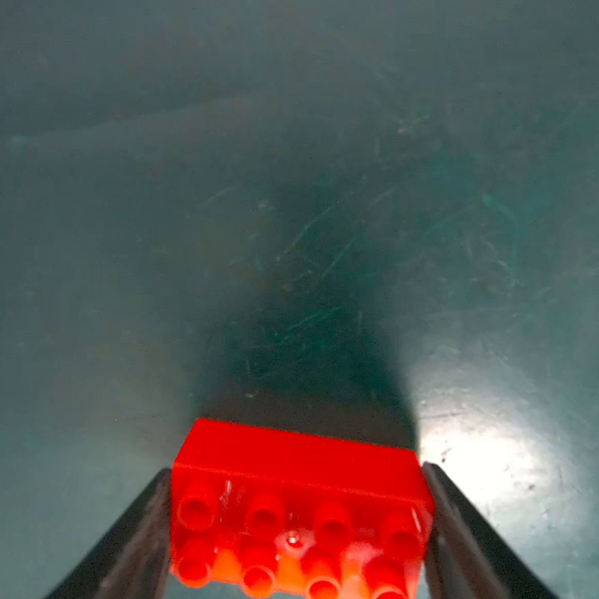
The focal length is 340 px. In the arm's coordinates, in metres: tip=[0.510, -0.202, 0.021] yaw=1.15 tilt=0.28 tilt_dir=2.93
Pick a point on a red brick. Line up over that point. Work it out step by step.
Red brick: at (300, 510)
Spot straight below the gripper: (296, 494)
Error right in the picture ≈ 0.002 m
Error up in the picture ≈ 0.008 m (as if seen from straight overhead; perspective puts the point's pixel below the landing spot)
Picture right, in the arm's axes = (cos(yaw), sin(yaw)) = (cos(1.15), sin(1.15)) = (0.408, 0.913)
Picture up, in the arm's axes = (-sin(yaw), cos(yaw)) = (-0.913, 0.408)
Move = error right × picture right + error up × picture up = 0.002 × (0.408, 0.913) + 0.008 × (-0.913, 0.408) = (-0.006, 0.005) m
New position = tip + move = (0.510, -0.202) + (-0.006, 0.005) = (0.504, -0.197) m
Length of the move = √((-0.006)² + 0.005²) = 0.008 m
Lined up before moving (within 0.02 m)? 0.008 < 0.02, so yes
